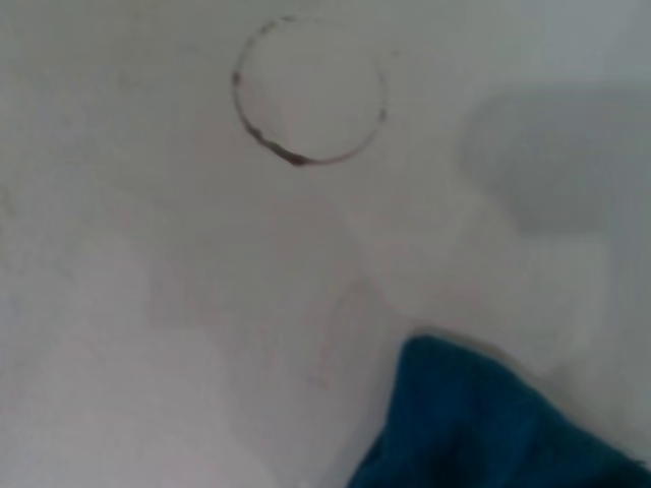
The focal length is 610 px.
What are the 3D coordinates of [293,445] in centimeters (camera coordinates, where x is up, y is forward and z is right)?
(-7.4, 22.8, -1.4)

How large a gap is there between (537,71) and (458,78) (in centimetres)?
3.2

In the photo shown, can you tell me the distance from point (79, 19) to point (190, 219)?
87 millimetres

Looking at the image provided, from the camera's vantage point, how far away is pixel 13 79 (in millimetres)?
233

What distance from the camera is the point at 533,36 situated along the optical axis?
24.9 centimetres

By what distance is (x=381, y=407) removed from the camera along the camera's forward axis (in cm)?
23.1

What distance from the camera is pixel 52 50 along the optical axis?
0.770 ft

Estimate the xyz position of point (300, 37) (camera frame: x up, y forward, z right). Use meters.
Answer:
(0.082, 0.242, -0.012)

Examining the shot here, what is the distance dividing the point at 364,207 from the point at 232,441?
10.0 cm

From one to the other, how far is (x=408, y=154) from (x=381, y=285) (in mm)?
53

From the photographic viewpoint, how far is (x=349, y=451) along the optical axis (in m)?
0.228

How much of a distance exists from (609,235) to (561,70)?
69 mm

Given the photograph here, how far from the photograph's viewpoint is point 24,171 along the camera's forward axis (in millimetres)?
232

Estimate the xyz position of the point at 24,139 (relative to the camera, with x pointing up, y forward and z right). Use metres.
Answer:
(0.040, 0.233, -0.115)

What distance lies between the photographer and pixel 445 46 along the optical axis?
0.246m

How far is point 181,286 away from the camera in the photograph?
232 millimetres

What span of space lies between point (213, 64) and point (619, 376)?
198 mm

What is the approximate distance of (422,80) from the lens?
24.4 centimetres
